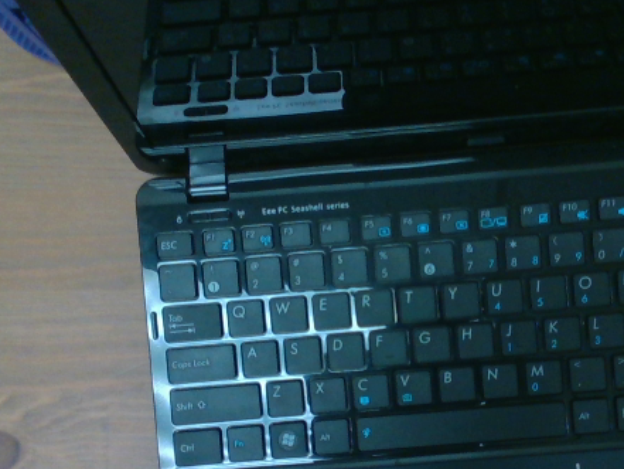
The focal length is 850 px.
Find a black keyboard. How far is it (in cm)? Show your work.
Position in the image: (474, 339)
Opposite edges: (476, 180), (493, 447)
Apparent size = sqrt((493 - 476)^2 + (447 - 180)^2) = 268 px
Real size ≈ 10.2 cm
Distance = focal length * real size / apparent size = 850 * 10.2 / 268 = 32.4 cm
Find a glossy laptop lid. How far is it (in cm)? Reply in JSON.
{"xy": [445, 40], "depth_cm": 32.8}
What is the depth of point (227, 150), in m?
0.33
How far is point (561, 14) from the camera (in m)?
0.33
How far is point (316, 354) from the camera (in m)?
0.33
